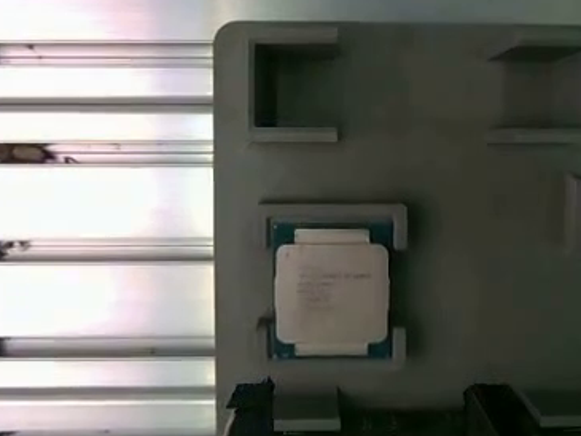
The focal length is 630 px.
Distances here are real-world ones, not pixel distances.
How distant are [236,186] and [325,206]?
1.47 inches

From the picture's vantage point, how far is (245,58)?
0.21 metres

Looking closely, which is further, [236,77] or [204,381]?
[204,381]

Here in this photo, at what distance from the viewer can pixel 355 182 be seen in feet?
0.82

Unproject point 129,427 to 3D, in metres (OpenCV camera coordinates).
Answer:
(-0.067, 0.087, 0.275)

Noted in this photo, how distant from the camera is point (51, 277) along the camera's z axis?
0.27 meters

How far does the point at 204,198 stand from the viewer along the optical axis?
25.8cm

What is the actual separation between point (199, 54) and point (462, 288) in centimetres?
14.2

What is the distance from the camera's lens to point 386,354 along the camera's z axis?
9.69 inches

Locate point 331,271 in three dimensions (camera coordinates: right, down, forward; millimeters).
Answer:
(16, 20, 240)

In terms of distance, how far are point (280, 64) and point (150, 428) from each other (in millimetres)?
160

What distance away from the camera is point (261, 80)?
0.22m

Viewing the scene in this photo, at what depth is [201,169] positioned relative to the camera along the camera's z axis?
0.841ft

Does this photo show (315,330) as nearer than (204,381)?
Yes

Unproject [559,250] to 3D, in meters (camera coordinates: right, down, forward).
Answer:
(0.109, 0.013, 0.250)

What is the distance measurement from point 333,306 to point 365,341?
18mm

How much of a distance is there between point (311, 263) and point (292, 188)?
0.03m

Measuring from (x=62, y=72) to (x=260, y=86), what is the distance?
9.1cm

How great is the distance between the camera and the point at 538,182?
0.809 ft

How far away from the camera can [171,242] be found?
0.860 feet

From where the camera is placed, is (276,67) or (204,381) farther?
(204,381)
